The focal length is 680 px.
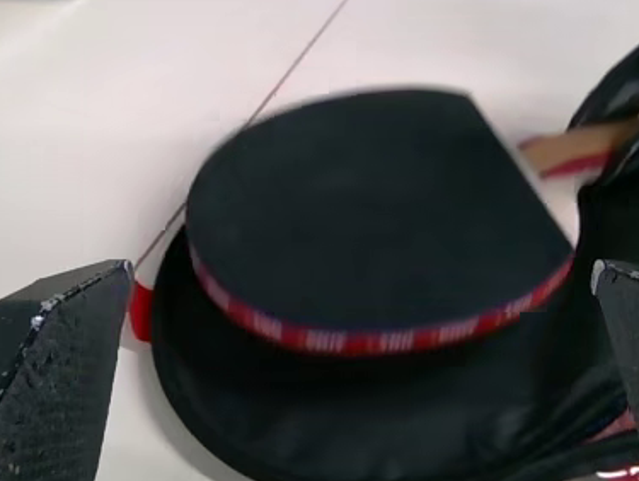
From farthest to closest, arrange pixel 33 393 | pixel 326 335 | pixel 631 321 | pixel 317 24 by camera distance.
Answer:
1. pixel 317 24
2. pixel 326 335
3. pixel 631 321
4. pixel 33 393

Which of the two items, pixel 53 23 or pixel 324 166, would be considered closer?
pixel 324 166

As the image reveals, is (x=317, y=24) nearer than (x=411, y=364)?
No

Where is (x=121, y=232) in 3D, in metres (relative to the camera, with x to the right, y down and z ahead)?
(-0.093, -0.003, 0.314)

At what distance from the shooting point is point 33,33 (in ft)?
1.42

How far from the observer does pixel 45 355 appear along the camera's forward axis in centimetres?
7.0

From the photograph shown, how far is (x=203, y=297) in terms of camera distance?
281mm

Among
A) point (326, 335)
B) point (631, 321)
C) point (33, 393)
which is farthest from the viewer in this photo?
point (326, 335)

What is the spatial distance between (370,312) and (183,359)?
0.252 ft

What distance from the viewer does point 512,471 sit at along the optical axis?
229 millimetres

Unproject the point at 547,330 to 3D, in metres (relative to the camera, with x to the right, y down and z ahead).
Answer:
(0.091, 0.036, 0.270)

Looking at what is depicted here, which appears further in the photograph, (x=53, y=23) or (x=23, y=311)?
(x=53, y=23)

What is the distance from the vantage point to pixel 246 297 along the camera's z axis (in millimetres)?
249

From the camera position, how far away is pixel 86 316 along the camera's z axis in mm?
82

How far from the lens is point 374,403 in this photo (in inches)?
9.84

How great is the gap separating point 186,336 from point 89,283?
190 millimetres

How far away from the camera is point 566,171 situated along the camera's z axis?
0.30 m

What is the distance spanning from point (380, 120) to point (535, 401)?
14.3cm

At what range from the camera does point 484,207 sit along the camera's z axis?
0.901ft

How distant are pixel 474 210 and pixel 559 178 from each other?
53 mm

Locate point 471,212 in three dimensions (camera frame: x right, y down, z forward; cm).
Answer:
(6.1, -1.1, 27.3)

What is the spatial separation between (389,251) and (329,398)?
0.198ft

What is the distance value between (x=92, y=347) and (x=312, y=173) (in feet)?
0.71
